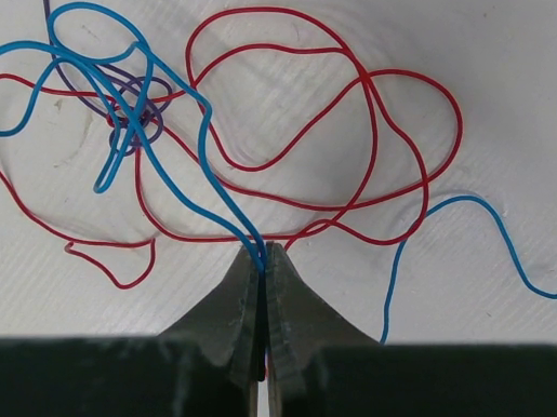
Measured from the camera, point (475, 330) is 210 mm away.
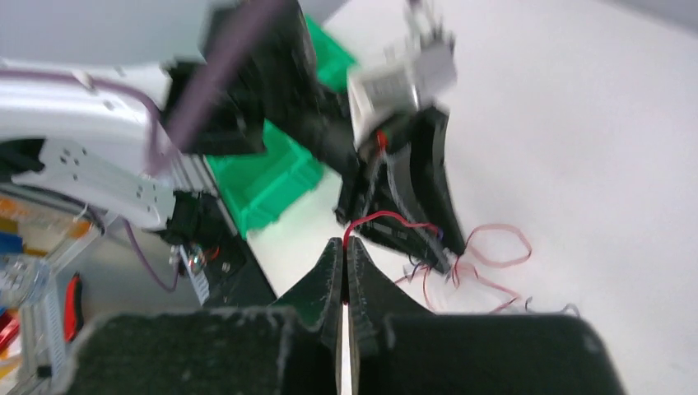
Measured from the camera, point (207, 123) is 287 mm away.
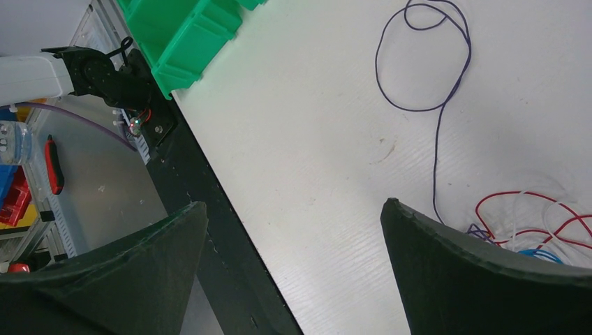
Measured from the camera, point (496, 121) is 294 mm away.
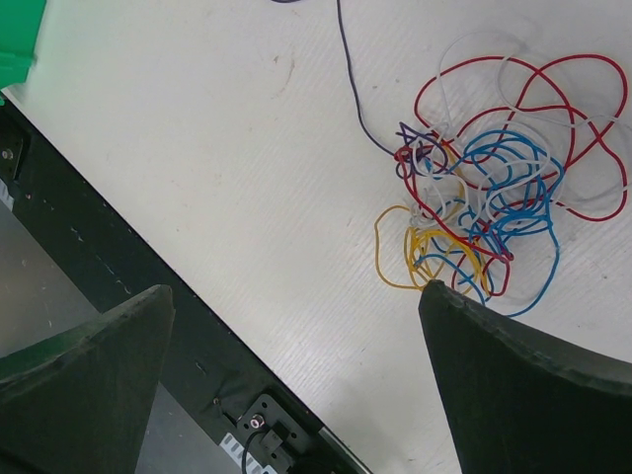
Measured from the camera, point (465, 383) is 112 mm away.
